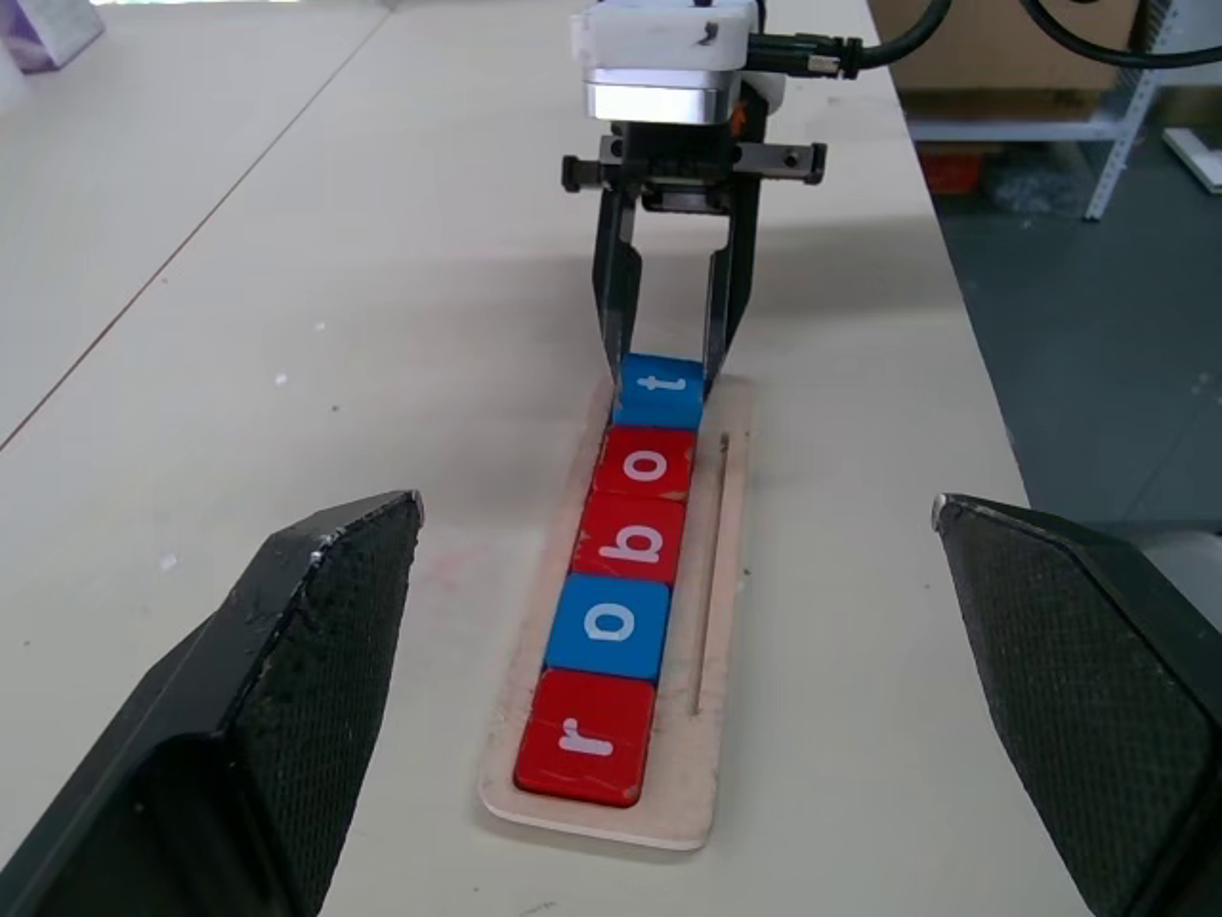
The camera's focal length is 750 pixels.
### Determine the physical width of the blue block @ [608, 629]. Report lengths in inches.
1.2 in

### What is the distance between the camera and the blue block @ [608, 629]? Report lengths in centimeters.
21.0 cm

